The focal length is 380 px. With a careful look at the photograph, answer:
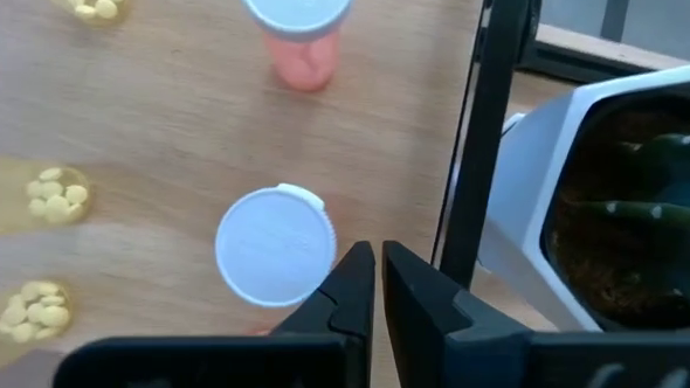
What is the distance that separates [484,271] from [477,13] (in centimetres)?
21.5

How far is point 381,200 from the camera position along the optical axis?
0.147 metres

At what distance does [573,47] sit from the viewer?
28.3 centimetres

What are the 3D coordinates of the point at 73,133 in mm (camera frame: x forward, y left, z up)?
(141, 102, 23)

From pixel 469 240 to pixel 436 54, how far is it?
7.7 cm

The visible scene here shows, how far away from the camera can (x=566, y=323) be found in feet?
0.574

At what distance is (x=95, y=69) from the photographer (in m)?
0.141

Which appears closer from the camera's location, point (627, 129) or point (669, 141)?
point (669, 141)

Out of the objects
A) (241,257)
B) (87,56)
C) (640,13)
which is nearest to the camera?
(241,257)

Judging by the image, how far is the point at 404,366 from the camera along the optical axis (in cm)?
8.2

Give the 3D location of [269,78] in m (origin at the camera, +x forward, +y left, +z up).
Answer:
(0.146, 0.029, 0.044)

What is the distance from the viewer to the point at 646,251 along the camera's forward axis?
0.159 meters

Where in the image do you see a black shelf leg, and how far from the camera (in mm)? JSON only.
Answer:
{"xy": [480, 156], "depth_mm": 116}

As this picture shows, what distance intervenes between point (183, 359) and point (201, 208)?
4.55 inches

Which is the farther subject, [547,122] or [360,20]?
[547,122]

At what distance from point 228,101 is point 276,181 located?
3.6 centimetres

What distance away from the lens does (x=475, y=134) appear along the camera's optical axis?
11.6 centimetres

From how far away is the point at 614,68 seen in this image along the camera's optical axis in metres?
0.282
